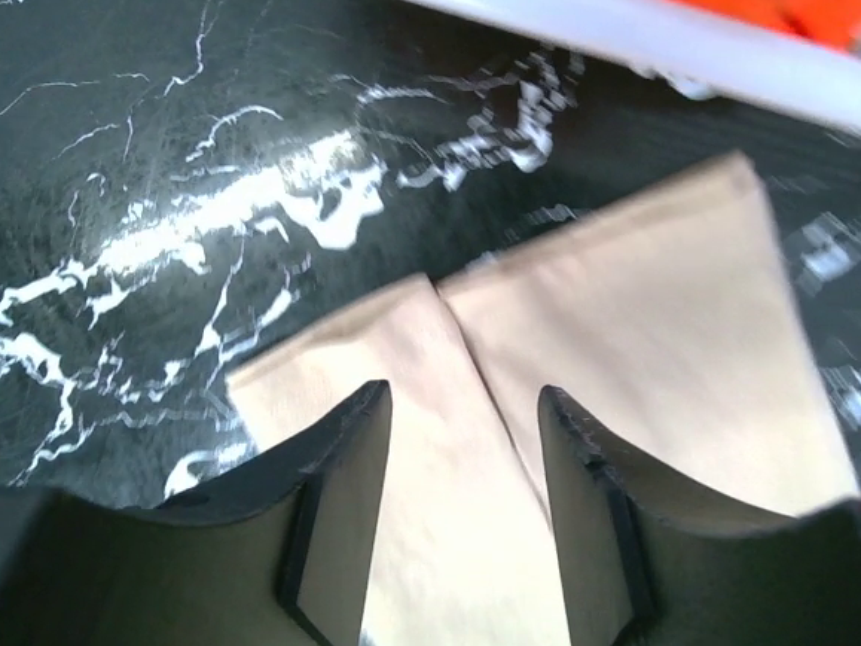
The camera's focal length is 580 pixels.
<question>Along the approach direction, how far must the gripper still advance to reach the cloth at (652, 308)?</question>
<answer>7.5 cm</answer>
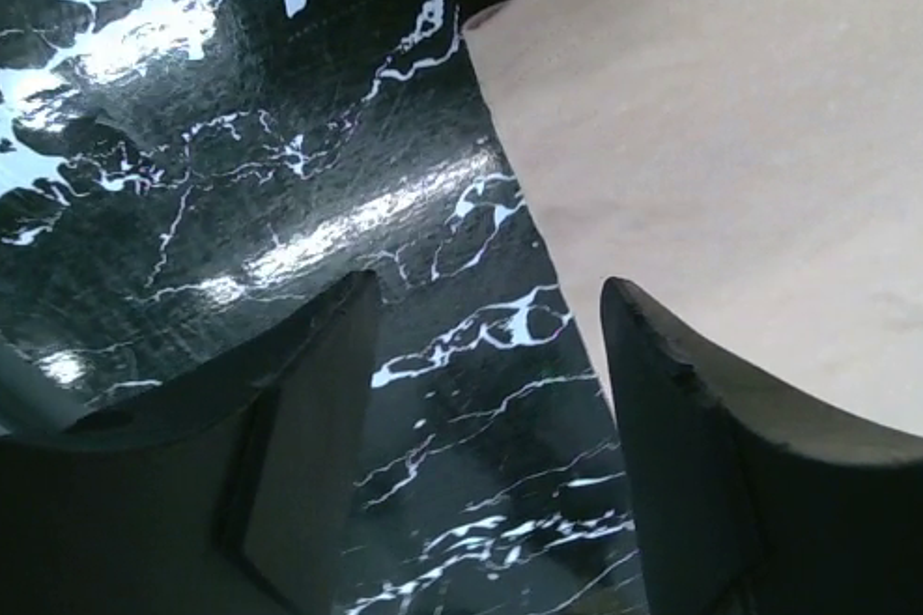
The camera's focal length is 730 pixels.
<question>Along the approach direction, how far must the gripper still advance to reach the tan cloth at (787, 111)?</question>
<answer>8.5 cm</answer>
